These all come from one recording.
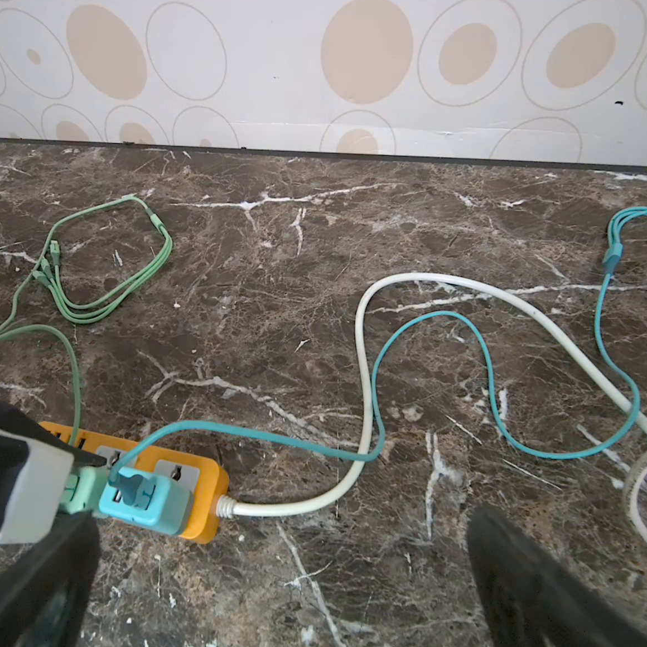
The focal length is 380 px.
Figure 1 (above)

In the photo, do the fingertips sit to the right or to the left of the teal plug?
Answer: Right
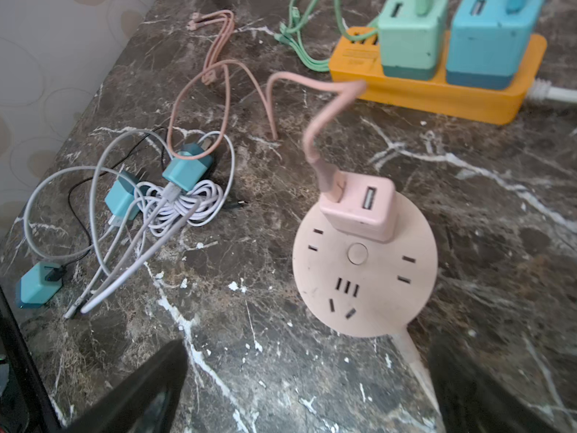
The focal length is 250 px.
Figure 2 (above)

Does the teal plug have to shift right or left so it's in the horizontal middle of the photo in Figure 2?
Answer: Left
